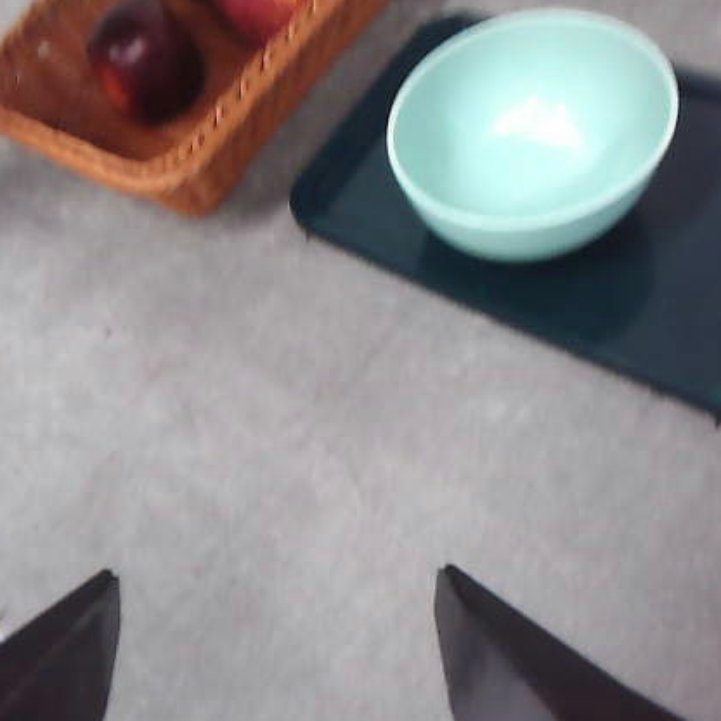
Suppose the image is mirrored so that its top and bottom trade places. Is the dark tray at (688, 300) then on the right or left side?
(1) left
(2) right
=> (2)
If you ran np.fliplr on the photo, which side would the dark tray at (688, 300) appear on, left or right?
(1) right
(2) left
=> (2)
